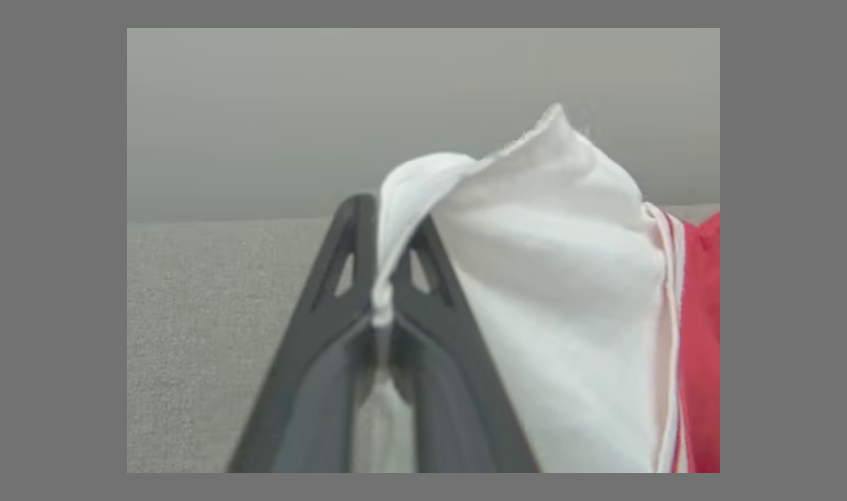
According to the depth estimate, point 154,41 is 0.57 metres from the camera.
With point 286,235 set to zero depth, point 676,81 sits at 0.22 metres.
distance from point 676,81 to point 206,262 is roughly 0.53 metres
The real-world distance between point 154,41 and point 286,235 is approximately 0.26 metres.
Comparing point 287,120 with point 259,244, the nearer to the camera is point 259,244.
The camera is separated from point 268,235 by 0.47 metres.
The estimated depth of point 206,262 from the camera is 0.44 metres.
